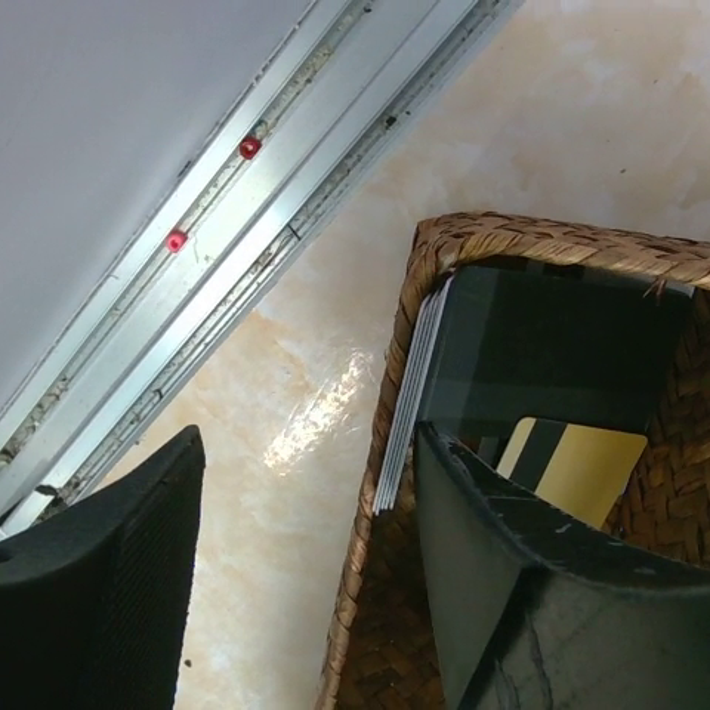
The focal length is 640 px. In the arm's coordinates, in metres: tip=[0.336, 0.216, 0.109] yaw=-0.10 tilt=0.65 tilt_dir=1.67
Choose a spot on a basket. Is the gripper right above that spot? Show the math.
Basket: pixel (682, 481)
Going straight down, the gripper lands at: (348, 351)
Offset right in the picture ≈ 0.108 m
Offset up in the picture ≈ -0.030 m
Picture right, in the arm's axes = (cos(yaw), sin(yaw)) = (cos(-0.10), sin(-0.10)) = (0.995, -0.100)
Picture up, in the arm's axes = (-sin(yaw), cos(yaw)) = (0.100, 0.995)
Move = offset right · picture right + offset up · picture up = 0.108 · (0.995, -0.100) + (-0.030) · (0.100, 0.995) = (0.104, -0.041) m
Target = tip + move = (0.336, 0.216) + (0.104, -0.041) = (0.440, 0.175) m
Distance to move = √(0.104² + (-0.041)²) = 0.112 m
Lined up (within 0.02 m)? 0.112 ≥ 0.02, so no
